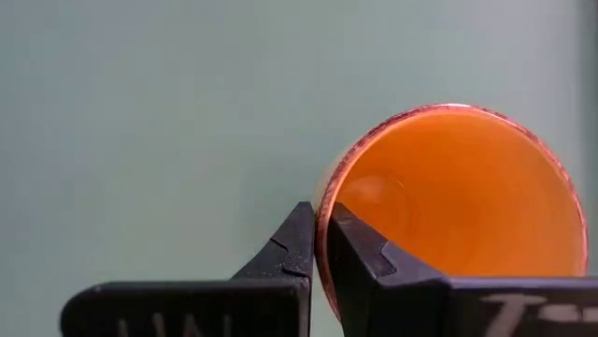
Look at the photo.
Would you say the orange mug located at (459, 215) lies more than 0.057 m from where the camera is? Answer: Yes.
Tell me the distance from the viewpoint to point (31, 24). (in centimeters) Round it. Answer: I'd say 23 cm.
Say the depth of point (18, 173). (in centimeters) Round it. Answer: Approximately 24 cm.
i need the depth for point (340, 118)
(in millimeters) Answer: Somewhere near 246 mm.
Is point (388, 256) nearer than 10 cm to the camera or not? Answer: Yes.
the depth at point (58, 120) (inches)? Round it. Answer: Looks like 9 in.
